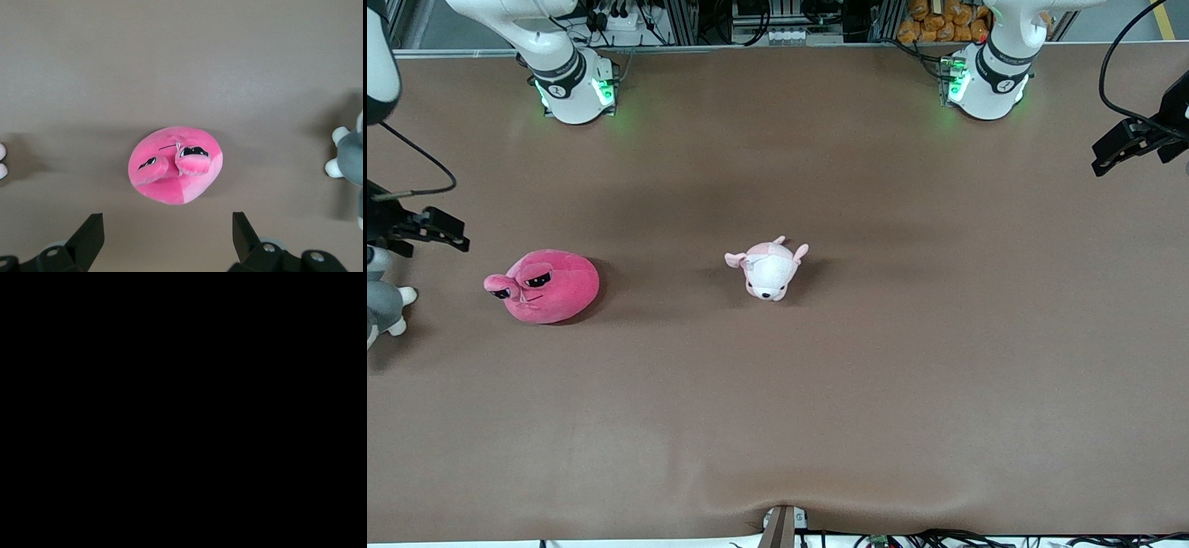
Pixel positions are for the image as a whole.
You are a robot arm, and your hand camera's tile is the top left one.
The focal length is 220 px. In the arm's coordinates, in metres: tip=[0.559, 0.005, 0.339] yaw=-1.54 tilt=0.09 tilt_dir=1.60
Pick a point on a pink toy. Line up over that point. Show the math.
Pink toy: at (176, 166)
Going straight down, the gripper lands at: (184, 165)
Offset right in the picture ≈ -0.016 m
Offset up in the picture ≈ -0.011 m
Picture right, in the arm's axes = (cos(yaw), sin(yaw)) = (cos(-1.54), sin(-1.54)) = (0.031, -1.000)
Picture up, in the arm's axes = (-sin(yaw), cos(yaw)) = (1.000, 0.031)
Move = offset right × picture right + offset up × picture up = -0.016 × (0.031, -1.000) + (-0.011) × (1.000, 0.031) = (-0.011, 0.016) m
Target = tip + move = (0.559, 0.005) + (-0.011, 0.016) = (0.548, 0.021) m
Distance to move = √((-0.011)² + 0.016²) = 0.019 m
Lined up to begin with (within 0.02 m)? 0.019 < 0.02, so yes
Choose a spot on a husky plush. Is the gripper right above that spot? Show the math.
Husky plush: at (351, 164)
Going straight down, the gripper lands at: (184, 165)
Offset right in the picture ≈ 0.311 m
Offset up in the picture ≈ -0.028 m
Picture right, in the arm's axes = (cos(yaw), sin(yaw)) = (cos(-1.54), sin(-1.54)) = (0.031, -1.000)
Picture up, in the arm's axes = (-sin(yaw), cos(yaw)) = (1.000, 0.031)
Move = offset right × picture right + offset up × picture up = 0.311 × (0.031, -1.000) + (-0.028) × (1.000, 0.031) = (-0.018, -0.312) m
Target = tip + move = (0.559, 0.005) + (-0.018, -0.312) = (0.541, -0.307) m
Distance to move = √((-0.018)² + (-0.312)²) = 0.313 m
Lined up (within 0.02 m)? 0.313 ≥ 0.02, so no
